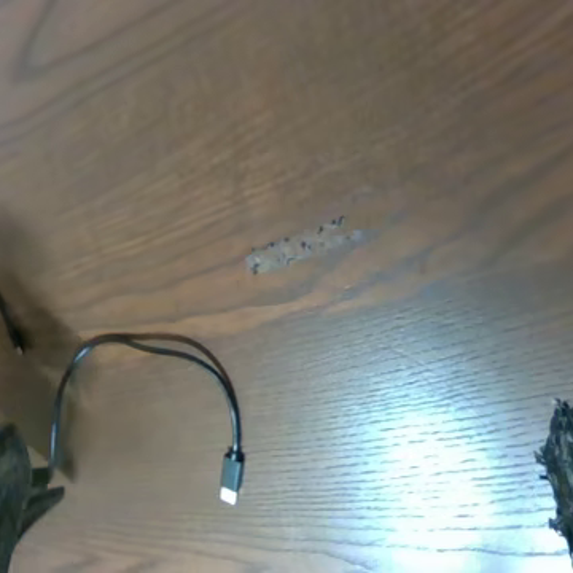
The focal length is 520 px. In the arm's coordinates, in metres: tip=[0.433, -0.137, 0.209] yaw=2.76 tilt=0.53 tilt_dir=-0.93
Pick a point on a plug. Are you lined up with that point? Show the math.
Plug: at (228, 475)
Where the gripper would land: (448, 290)
Offset right in the picture ≈ -0.150 m
Offset up in the picture ≈ -0.155 m
Picture right, in the arm's axes = (cos(yaw), sin(yaw)) = (cos(2.76), sin(2.76)) = (-0.928, 0.372)
Picture up, in the arm's axes = (-sin(yaw), cos(yaw)) = (-0.372, -0.928)
Move = offset right × picture right + offset up × picture up = -0.150 × (-0.928, 0.372) + (-0.155) × (-0.372, -0.928) = (0.197, 0.088) m
Target = tip + move = (0.433, -0.137) + (0.197, 0.088) = (0.630, -0.049) m
Distance to move = √(0.197² + 0.088²) = 0.216 m
Lined up (within 0.02 m)? 0.216 ≥ 0.02, so no
